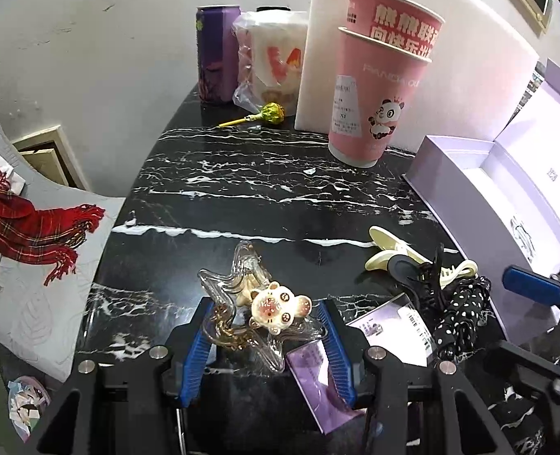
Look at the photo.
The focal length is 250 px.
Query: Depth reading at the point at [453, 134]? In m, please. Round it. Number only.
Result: 0.27
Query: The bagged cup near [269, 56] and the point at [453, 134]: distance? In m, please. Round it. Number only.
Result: 0.26
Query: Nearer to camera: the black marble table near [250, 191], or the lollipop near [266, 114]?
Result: black marble table
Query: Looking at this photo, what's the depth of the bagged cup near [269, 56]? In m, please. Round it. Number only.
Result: 0.24
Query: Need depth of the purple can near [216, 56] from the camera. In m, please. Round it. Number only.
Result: 0.25
